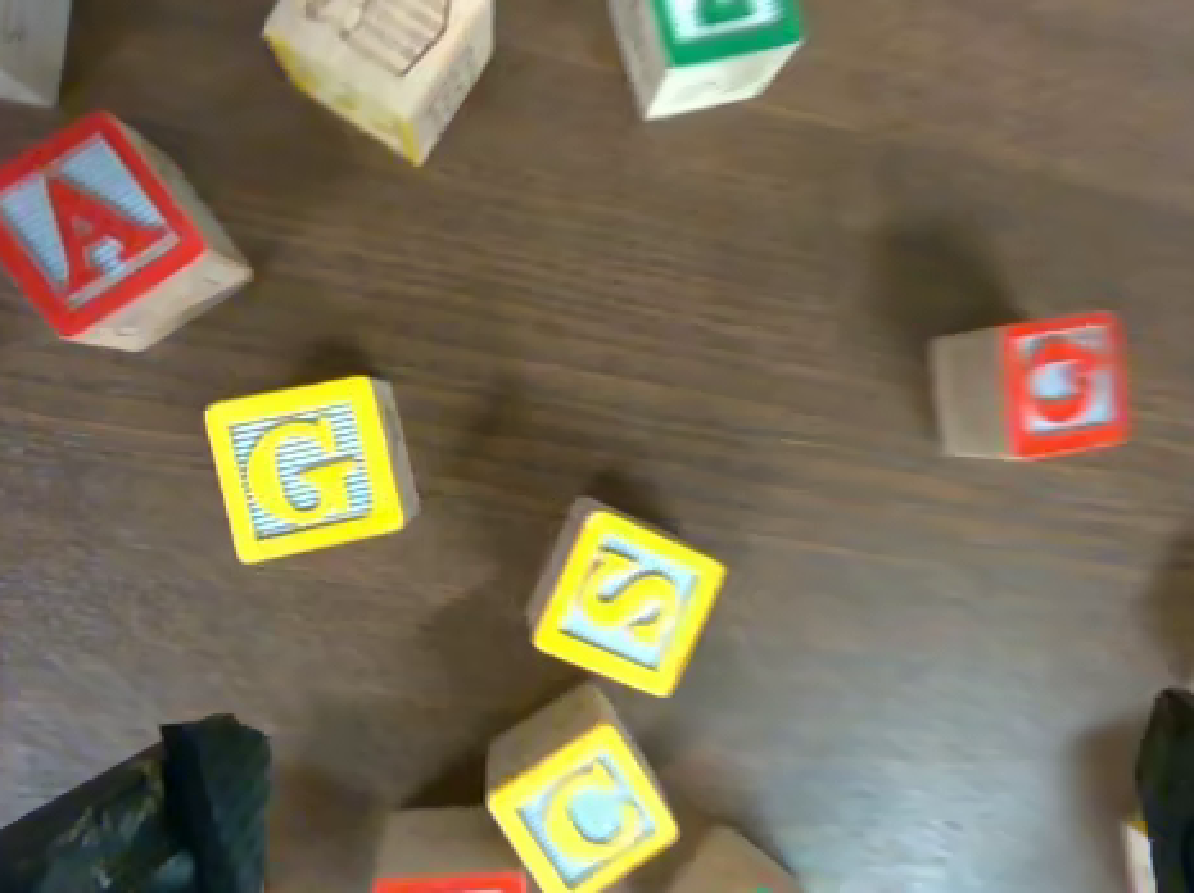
Query: If I put my fingers on the left side of the yellow corner block @ (632, 586), from the camera's view, are they between the yellow corner block @ (632, 586) and the cube @ (306, 440)?
Result: yes
Query: Turn the picture a quarter turn counterclockwise: would the cube @ (306, 440) be below or above the yellow corner block @ (632, 586)?
Result: below
Query: Trimming the image from the bottom edge upward, which of the yellow corner block @ (632, 586) or the cube @ (306, 440) stays visible longer?
Result: the cube
Query: If you pan a magnifier upward starting at the photo's bottom edge, which of the yellow corner block @ (632, 586) or the cube @ (306, 440) does it pass over first?
Result: the yellow corner block
